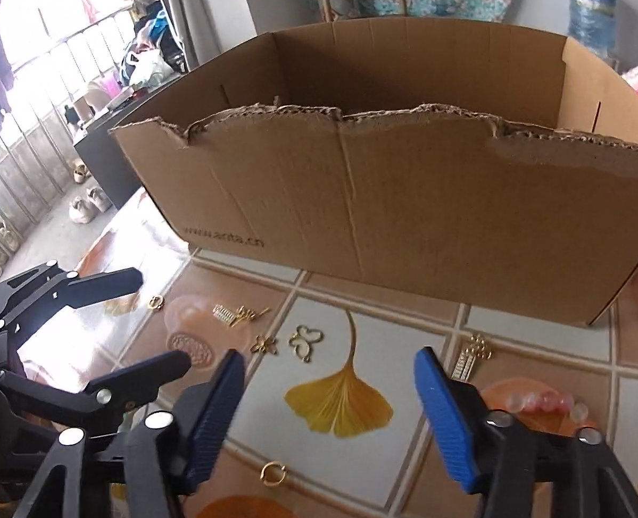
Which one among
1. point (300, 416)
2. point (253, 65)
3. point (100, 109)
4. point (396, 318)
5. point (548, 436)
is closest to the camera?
point (548, 436)

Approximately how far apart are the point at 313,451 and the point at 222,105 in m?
0.267

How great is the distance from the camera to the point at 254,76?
281 mm

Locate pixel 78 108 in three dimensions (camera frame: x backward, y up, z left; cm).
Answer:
(-109.5, 71.5, 112.4)

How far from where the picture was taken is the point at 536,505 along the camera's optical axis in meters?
0.087

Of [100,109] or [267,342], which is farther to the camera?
[100,109]

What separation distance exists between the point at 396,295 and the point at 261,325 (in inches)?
3.11

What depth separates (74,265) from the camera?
1151 millimetres

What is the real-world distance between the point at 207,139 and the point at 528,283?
165 millimetres

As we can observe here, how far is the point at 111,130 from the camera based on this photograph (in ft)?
0.547

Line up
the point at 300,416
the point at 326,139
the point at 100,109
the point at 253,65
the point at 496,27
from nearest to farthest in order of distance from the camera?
the point at 326,139 → the point at 300,416 → the point at 496,27 → the point at 253,65 → the point at 100,109

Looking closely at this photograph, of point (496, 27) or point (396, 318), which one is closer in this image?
point (396, 318)

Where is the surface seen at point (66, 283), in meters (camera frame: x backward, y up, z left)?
(-0.154, -0.012, 0.153)

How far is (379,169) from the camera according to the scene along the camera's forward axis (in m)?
0.120

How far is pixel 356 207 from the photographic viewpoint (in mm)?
141

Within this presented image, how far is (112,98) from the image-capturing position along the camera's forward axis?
121.2cm

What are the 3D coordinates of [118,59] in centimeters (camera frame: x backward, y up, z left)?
(-180.2, 154.1, 153.9)

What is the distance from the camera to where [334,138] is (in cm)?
11.6

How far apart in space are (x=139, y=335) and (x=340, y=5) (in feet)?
5.790

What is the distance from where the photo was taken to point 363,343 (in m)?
0.164

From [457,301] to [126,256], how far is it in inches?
10.65

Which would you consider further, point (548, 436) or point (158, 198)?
point (158, 198)

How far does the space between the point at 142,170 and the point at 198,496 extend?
0.195m
